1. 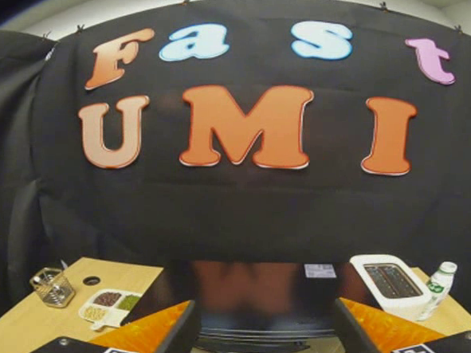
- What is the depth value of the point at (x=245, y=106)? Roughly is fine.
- around 758 millimetres
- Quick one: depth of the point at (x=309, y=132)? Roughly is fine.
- around 755 millimetres
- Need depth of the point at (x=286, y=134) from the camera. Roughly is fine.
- around 761 millimetres
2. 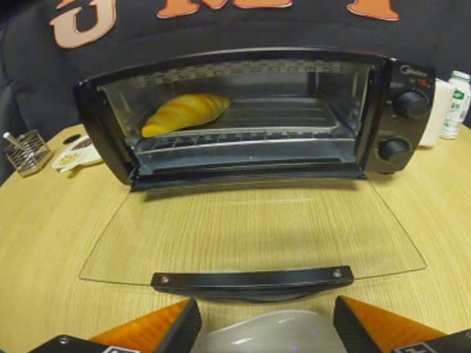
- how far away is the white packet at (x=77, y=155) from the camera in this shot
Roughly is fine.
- around 503 millimetres
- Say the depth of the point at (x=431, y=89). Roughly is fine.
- around 208 millimetres
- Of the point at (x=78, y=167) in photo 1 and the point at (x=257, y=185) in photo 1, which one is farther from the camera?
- the point at (x=78, y=167) in photo 1
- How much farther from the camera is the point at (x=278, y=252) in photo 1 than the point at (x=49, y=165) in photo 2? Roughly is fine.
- 232 millimetres
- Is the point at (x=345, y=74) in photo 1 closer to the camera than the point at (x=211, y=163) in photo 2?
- no
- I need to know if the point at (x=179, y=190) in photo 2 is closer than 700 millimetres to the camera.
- yes
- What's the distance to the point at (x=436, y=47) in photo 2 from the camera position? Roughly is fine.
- around 600 millimetres
